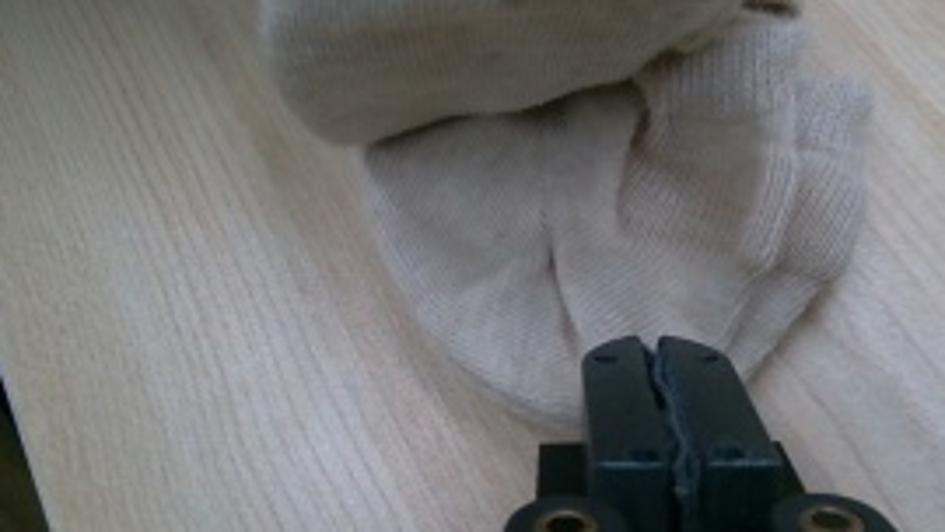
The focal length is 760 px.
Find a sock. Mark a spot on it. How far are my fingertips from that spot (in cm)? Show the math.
Where the fingertips would meet: at (643, 390), depth ≈ 11.2 cm
Sock: at (631, 225), depth ≈ 10.9 cm
Ahead = object depth - fingertip depth = 10.9 - 11.2 = -0.3 cm
Right of the fingertips ≈ -0.2 cm
Down from the fingertips ≈ -2.4 cm
Total distance = √(ahead² + right² + down²) = √((-0.3)² + (-0.2)² + (-2.4)²) = 2.4 cm
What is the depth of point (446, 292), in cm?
11.2
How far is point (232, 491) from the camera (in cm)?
11.7
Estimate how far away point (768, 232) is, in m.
0.105
